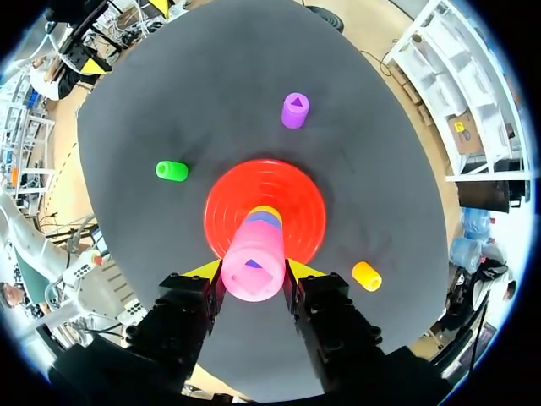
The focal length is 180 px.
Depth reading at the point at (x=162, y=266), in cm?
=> 27.0 centimetres.
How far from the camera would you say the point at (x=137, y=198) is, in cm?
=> 26.8 centimetres.
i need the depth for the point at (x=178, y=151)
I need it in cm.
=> 25.8 centimetres.
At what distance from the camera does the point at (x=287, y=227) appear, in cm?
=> 22.9 centimetres.
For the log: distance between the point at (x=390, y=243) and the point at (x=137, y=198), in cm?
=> 45.0 centimetres.
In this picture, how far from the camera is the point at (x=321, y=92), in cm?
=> 23.7 centimetres.
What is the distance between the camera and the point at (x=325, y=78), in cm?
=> 23.4 centimetres.
